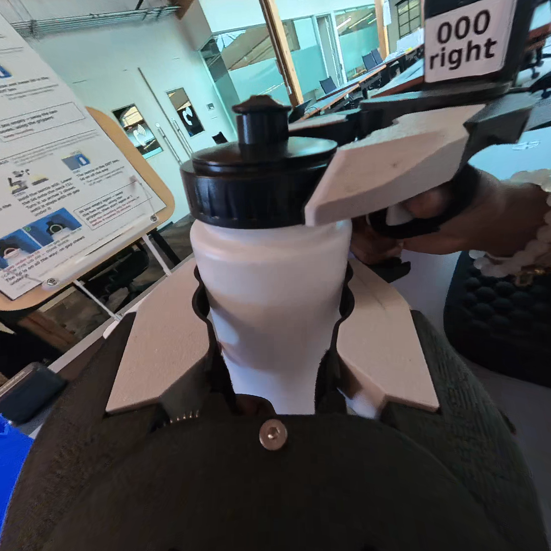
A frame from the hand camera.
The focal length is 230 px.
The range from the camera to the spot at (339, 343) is 7.4 centimeters.
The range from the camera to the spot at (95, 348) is 48.3 centimeters.
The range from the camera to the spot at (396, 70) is 435.3 centimeters.
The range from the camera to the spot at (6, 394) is 35.7 centimeters.
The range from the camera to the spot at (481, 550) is 3.6 centimeters.
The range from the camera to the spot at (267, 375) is 11.1 centimeters.
